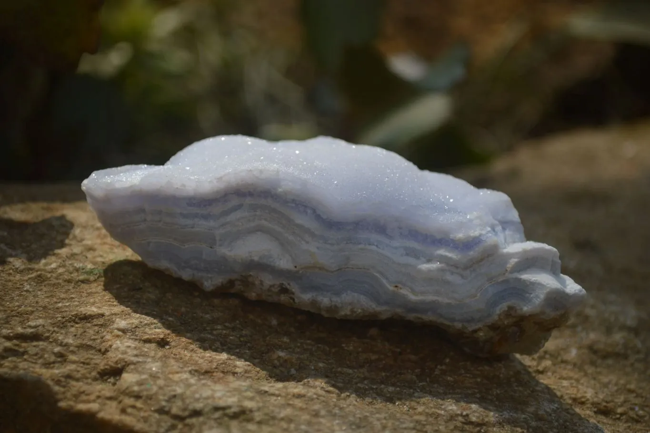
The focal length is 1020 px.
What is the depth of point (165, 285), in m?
0.225
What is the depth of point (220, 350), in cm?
20.9
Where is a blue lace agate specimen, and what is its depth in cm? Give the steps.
Pixel: (339, 238)
Opposite edges: (85, 183), (581, 292)
Span in pixels = sqrt((581 - 85)**2 + (292 - 183)**2) = 508 px
Actual span ~ 10.5 cm
Depth = focal length * actual span / span in pixels = 1020 * 10.5 / 508 = 21.1 cm
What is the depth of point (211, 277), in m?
0.217
